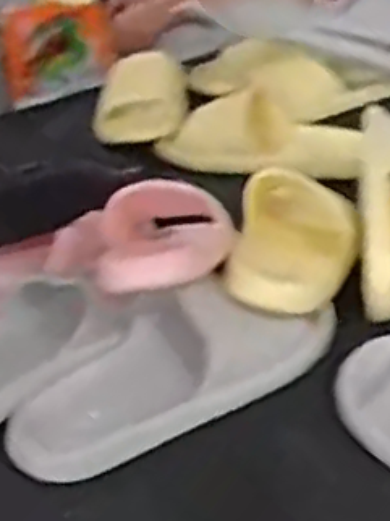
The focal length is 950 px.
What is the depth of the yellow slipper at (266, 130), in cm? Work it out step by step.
Opposite edges: (154, 143), (360, 155)
Real size across the view: about 23.0 cm
Size in the image = sqrt((360 - 154)^2 + (155 - 143)^2) = 206 px
Distance from the camera = focal length * real size / size in the image = 950 * 23.0 / 206 = 106.1 cm
